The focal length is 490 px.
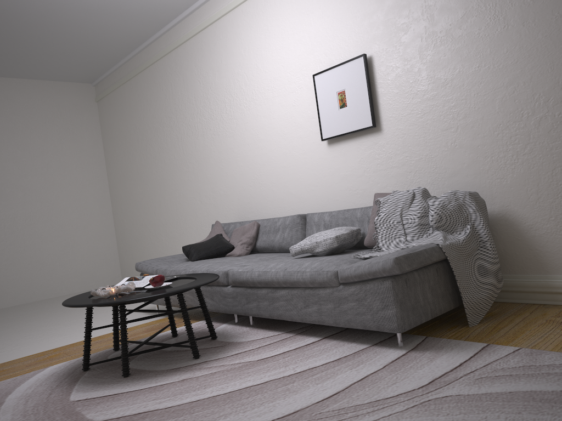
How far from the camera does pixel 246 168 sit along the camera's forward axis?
510cm

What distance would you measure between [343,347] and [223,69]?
3573 mm

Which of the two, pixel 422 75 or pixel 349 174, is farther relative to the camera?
pixel 349 174

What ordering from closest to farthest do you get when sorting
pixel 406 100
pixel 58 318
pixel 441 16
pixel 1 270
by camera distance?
pixel 441 16 < pixel 406 100 < pixel 58 318 < pixel 1 270

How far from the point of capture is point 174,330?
3440 mm

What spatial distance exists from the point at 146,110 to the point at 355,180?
12.3 feet

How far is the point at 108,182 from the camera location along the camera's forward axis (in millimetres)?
7763

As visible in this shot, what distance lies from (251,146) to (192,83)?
51.4 inches

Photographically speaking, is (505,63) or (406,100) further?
(406,100)

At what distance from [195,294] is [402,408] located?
7.81 ft

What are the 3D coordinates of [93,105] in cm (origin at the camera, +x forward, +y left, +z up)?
(772, 329, 168)

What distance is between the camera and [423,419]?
1707 millimetres

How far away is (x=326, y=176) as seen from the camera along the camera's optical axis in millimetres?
4280

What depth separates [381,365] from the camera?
90.7 inches

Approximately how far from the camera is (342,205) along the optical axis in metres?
4.18

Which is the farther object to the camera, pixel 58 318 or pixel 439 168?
pixel 58 318

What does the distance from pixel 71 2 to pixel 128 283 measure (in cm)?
347

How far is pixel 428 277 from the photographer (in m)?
2.66

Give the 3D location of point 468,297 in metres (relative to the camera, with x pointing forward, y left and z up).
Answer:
(2.76, -0.96, -0.49)

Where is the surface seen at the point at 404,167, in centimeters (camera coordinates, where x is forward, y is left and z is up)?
(368, -79, 33)

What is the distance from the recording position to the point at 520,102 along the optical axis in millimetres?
3015

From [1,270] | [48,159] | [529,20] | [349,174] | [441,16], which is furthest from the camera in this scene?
[48,159]

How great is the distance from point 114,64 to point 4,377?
5.12m
